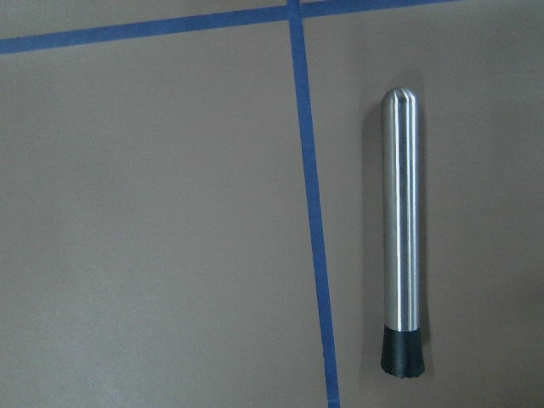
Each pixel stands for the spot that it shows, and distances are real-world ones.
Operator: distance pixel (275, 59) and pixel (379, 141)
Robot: around 10 centimeters
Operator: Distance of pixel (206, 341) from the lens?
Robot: around 31 centimeters
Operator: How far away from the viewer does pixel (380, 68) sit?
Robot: around 28 centimeters
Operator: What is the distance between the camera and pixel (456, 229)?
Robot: around 30 centimeters
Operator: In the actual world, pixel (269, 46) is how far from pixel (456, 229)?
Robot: around 19 centimeters
